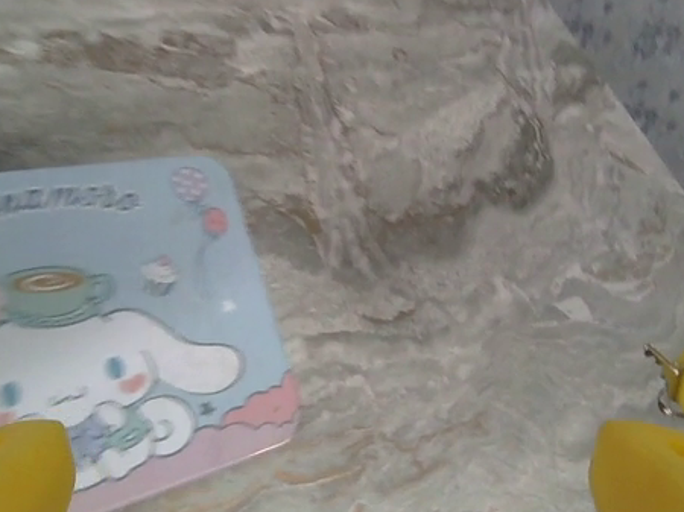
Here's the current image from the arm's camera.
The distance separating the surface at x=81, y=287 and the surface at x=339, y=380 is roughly 6.6 inches.
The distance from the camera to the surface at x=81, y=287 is 8.6 inches.
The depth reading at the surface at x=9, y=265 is 8.1 inches.
